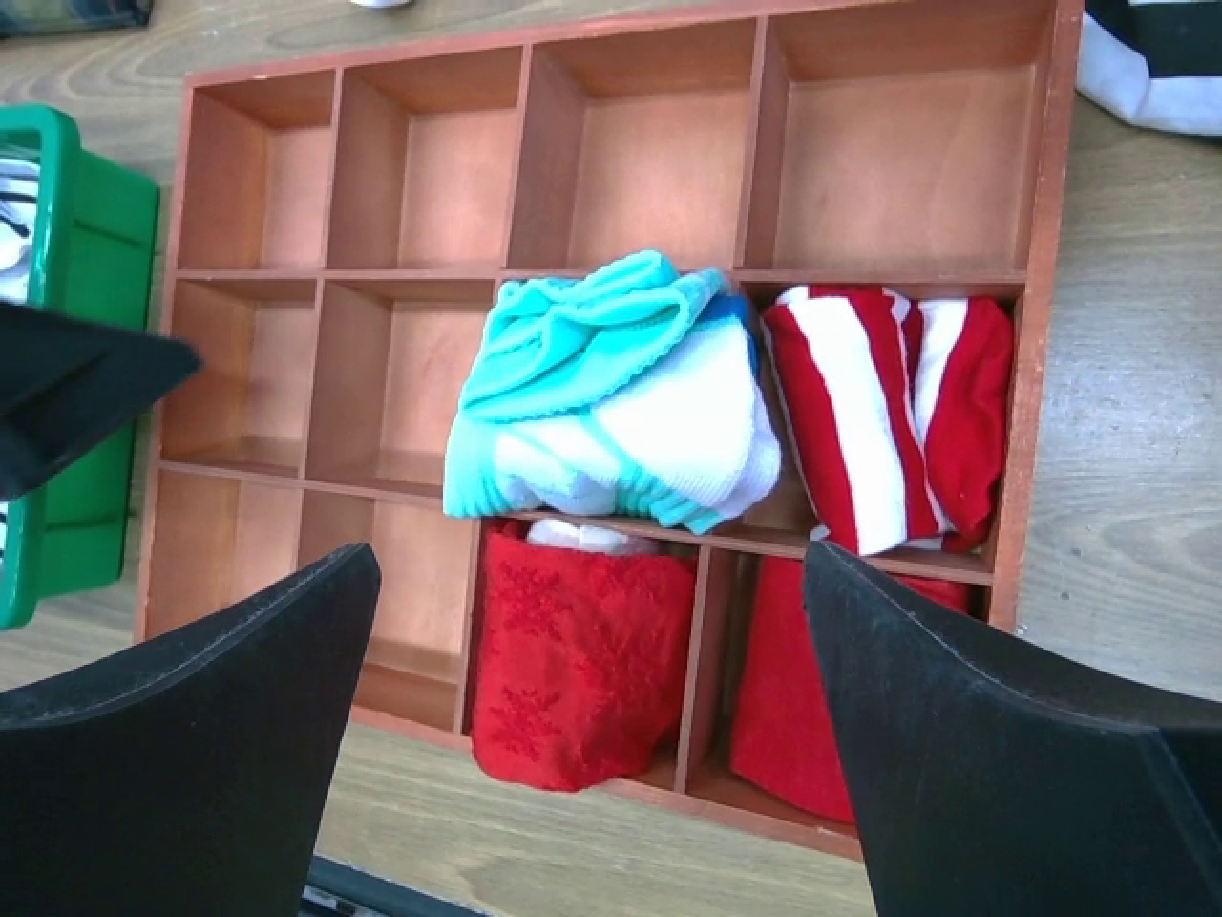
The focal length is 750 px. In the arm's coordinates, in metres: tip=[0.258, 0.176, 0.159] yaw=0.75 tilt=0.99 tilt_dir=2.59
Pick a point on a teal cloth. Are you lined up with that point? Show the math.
Teal cloth: pixel (566, 342)
Going straight down, the gripper lands at: (711, 543)
Gap right in the picture ≈ -0.031 m
Gap up in the picture ≈ 0.059 m
Picture right, in the arm's axes = (cos(yaw), sin(yaw)) = (cos(0.75), sin(0.75)) = (0.732, 0.682)
Picture up, in the arm's axes = (-sin(yaw), cos(yaw)) = (-0.682, 0.732)
Move = gap right × picture right + gap up × picture up = -0.031 × (0.732, 0.682) + 0.059 × (-0.682, 0.732) = (-0.063, 0.022) m
Goal = tip + move = (0.258, 0.176) + (-0.063, 0.022) = (0.195, 0.198) m
Distance to move = √((-0.063)² + 0.022²) = 0.067 m
Lined up (within 0.02 m)? 0.067 ≥ 0.02, so no
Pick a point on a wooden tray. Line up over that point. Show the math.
Wooden tray: pixel (846, 142)
Going straight down, the gripper lands at: (711, 543)
Gap right in the picture ≈ 0.043 m
Gap up in the picture ≈ 0.142 m
Picture right, in the arm's axes = (cos(yaw), sin(yaw)) = (cos(0.75), sin(0.75)) = (0.732, 0.682)
Picture up, in the arm's axes = (-sin(yaw), cos(yaw)) = (-0.682, 0.732)
Move = gap right × picture right + gap up × picture up = 0.043 × (0.732, 0.682) + 0.142 × (-0.682, 0.732) = (-0.065, 0.133) m
Goal = tip + move = (0.258, 0.176) + (-0.065, 0.133) = (0.193, 0.309) m
Distance to move = √((-0.065)² + 0.133²) = 0.148 m
Lined up to begin with (within 0.02 m)? 0.148 ≥ 0.02, so no
